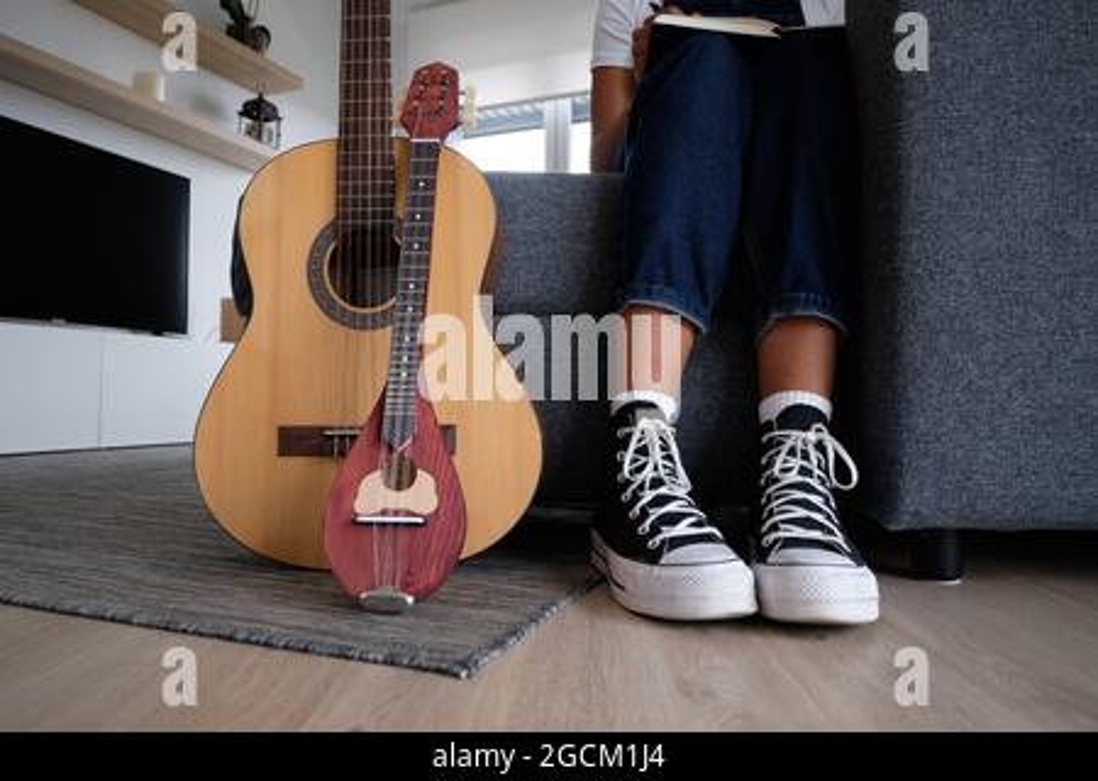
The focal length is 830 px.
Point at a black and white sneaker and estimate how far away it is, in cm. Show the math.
Location: (808, 528)
Endpoints: (791, 408), (823, 623)
Size in the image = √((823 - 791)² + (623 - 408)²) = 217 px
Actual size ≈ 20.7 cm
Distance from the camera = focal length × actual size / size in the image = 830 × 20.7 / 217 = 79.2 cm
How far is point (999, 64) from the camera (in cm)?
88.0
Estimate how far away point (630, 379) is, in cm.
92.8
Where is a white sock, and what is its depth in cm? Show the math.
Location: (794, 401)
Endpoints: (760, 408), (830, 401)
Size in the image = √((830 - 760)² + (408 - 401)²) = 70 px
Actual size ≈ 8.0 cm
Distance from the camera = focal length × actual size / size in the image = 830 × 8.0 / 70 = 94.9 cm
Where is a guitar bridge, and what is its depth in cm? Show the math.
Location: (333, 440)
Endpoints: (279, 442), (455, 438)
Size in the image = √((455 - 279)² + (442 - 438)²) = 176 px
Actual size ≈ 19.6 cm
Distance from the camera = focal length × actual size / size in the image = 830 × 19.6 / 176 = 92.4 cm
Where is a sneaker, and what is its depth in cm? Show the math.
Location: (664, 533)
Endpoints: (616, 416), (699, 618)
Size in the image = √((699 - 616)² + (618 - 416)²) = 218 px
Actual size ≈ 21.5 cm
Distance from the camera = focal length × actual size / size in the image = 830 × 21.5 / 218 = 81.9 cm
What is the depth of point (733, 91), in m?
0.962
